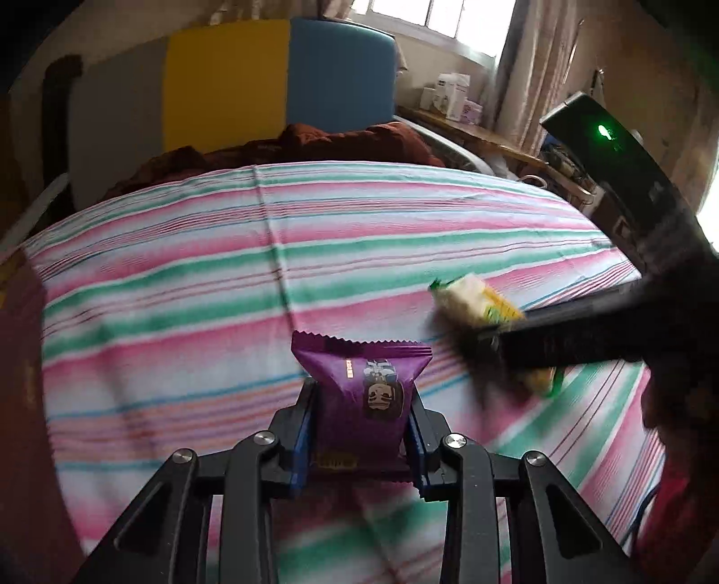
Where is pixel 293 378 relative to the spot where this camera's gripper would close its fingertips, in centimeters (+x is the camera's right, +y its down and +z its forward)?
(-3.2, -0.3, 0.1)

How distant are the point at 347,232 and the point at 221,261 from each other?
0.106 m

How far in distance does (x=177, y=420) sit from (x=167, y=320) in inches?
2.57

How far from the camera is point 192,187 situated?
0.253 metres

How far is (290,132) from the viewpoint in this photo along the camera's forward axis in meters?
0.553

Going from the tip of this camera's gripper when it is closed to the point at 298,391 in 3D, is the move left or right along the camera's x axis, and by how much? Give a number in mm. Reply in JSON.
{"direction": "left", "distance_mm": 29}

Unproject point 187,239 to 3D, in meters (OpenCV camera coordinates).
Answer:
(-0.140, -0.061, 0.189)

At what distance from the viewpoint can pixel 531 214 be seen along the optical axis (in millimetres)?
375

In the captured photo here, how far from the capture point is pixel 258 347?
140 mm

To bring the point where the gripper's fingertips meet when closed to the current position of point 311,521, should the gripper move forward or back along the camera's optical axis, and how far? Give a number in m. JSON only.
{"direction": "back", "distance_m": 0.042}

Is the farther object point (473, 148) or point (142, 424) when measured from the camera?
point (473, 148)

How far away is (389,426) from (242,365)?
0.273 feet

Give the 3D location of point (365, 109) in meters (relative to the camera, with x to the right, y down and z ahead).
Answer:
(0.024, -0.664, 0.715)

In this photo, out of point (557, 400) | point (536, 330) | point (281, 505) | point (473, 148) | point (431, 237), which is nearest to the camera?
point (281, 505)

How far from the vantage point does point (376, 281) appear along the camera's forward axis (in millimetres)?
192

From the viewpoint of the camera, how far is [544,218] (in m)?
0.383

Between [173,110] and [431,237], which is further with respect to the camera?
[173,110]

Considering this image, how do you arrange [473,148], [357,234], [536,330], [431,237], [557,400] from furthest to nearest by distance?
[473,148], [431,237], [357,234], [557,400], [536,330]

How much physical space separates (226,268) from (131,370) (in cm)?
9.5

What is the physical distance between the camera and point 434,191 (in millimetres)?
329

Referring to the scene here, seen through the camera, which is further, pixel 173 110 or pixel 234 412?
pixel 173 110

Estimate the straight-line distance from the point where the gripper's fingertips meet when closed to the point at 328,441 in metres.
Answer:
0.043

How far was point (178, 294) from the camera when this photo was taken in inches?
6.02

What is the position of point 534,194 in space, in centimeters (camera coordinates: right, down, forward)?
(38.7, -26.3, 47.2)

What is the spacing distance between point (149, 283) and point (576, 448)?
31.2 cm

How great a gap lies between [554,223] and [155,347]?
0.567 meters

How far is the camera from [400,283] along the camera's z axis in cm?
19.5
